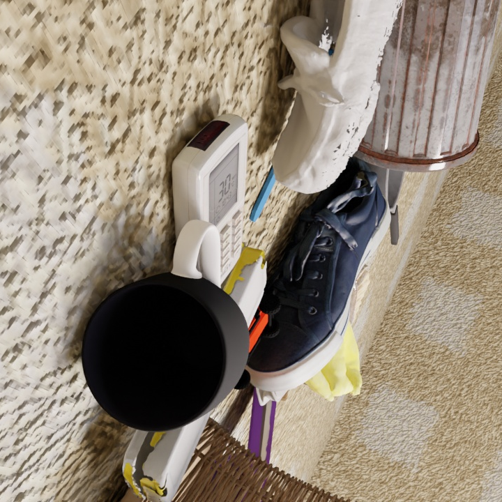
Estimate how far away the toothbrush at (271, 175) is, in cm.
55.7
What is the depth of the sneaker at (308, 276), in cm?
67.2
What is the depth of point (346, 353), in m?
0.88
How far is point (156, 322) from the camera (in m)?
0.35
